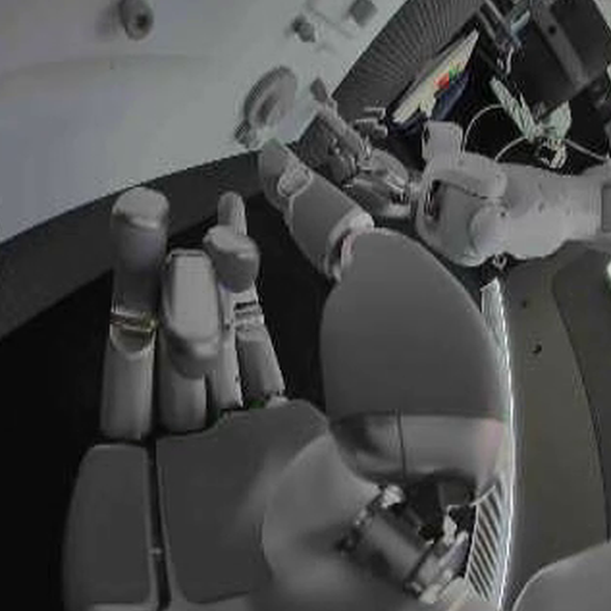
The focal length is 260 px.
What's the as-the-crow-flies distance from the spot at pixel <222, 60> to the spot at pixel <519, 295>? (Unit: cm)
Answer:
About 310.9 centimeters
What's farther from the viewpoint: the spot at pixel <519, 295> or the spot at pixel <205, 89>?
Answer:
The spot at pixel <519, 295>
At what distance from the camera does the spot at pixel <164, 53> appear? (Unit: cm)
Answer:
About 9.5 centimeters
Distance of the spot at pixel <247, 178> from camera < 73 centimeters? Answer yes or no.
Answer:
Yes
Depth of the spot at pixel <89, 162> from the viewer? (Unit: cm)
Answer:
About 12.1 centimeters
how far away is the spot at pixel <164, 53> from the spot at pixel <247, 178>
(Unit: cm)
Answer:
About 26.8 centimeters
Of the spot at pixel <222, 60> and the spot at pixel <93, 22>, which has the smaller depth?
Answer:
The spot at pixel <93, 22>
Estimate the true distance between the spot at pixel <205, 89> and the spot at pixel <93, 22>. (Unit: cm)
Answer:
About 10.7 centimeters
